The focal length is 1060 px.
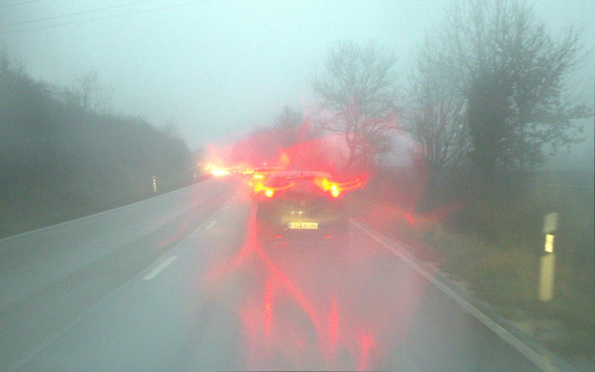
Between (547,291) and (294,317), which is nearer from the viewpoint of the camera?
(547,291)

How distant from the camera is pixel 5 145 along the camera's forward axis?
135ft

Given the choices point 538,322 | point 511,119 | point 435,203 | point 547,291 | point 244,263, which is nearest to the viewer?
point 538,322

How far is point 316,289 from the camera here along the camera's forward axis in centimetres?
1769

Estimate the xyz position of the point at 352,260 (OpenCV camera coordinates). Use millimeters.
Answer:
(946, 1294, 17659)

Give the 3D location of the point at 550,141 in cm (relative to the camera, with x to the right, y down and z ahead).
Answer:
(813, -130, 3388)

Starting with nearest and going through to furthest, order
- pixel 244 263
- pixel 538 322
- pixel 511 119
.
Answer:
pixel 538 322
pixel 244 263
pixel 511 119

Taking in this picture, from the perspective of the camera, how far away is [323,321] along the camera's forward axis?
17648mm

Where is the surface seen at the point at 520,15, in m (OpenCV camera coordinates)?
(7.93, -5.83, 37.49)

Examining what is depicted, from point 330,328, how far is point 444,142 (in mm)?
31688

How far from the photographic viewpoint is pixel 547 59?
111 ft

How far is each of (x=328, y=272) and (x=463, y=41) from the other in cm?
2139

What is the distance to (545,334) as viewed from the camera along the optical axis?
10.1m

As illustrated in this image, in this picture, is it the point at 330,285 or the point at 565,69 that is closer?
the point at 330,285

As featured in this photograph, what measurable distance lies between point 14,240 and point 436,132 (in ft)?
95.3

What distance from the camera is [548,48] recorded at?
33.6 m

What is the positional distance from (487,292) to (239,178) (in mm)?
33136

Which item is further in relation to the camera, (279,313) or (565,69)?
(565,69)

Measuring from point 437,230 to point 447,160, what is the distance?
25009 mm

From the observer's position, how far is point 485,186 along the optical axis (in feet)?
122

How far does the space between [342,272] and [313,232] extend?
822 mm

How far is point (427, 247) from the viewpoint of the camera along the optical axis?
19.9 metres

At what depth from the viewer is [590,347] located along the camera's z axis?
8941 mm
